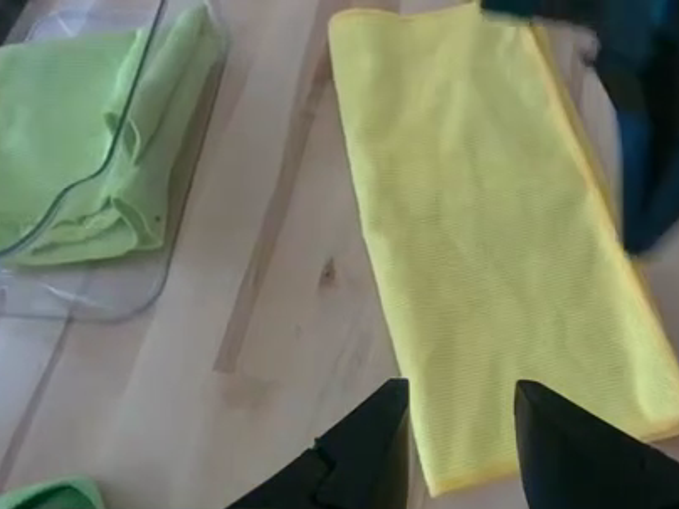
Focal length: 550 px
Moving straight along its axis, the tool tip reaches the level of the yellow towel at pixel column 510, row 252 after 20.7cm.
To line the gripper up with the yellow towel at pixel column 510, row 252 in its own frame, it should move 4.4cm to the right and 2.2cm down.
